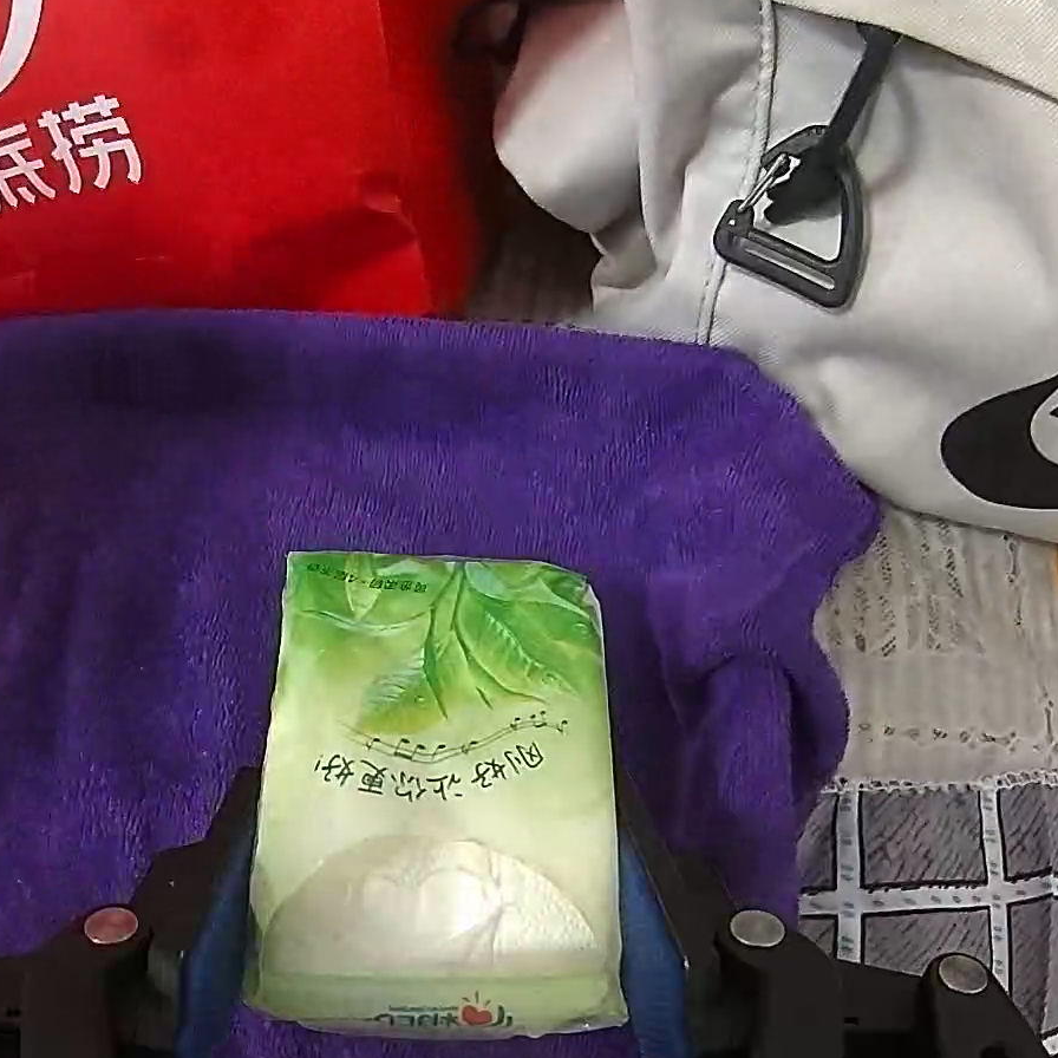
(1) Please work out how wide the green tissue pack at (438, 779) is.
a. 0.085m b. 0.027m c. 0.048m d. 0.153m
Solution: c. 0.048m
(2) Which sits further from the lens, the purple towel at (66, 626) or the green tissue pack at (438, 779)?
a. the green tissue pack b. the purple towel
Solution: b. the purple towel
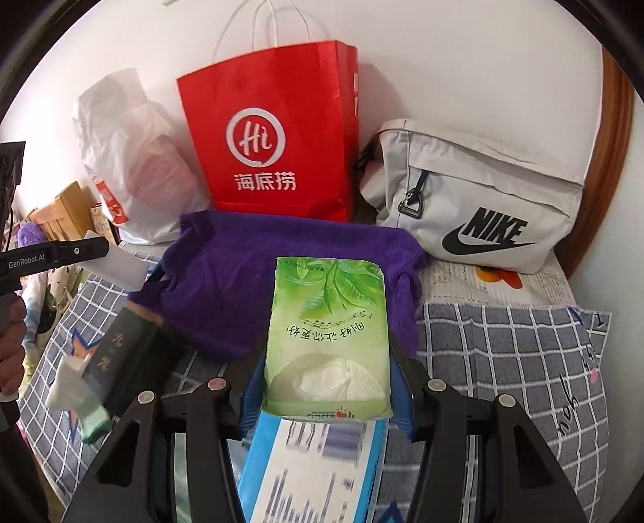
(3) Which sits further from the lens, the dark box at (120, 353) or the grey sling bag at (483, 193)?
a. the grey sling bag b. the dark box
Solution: a. the grey sling bag
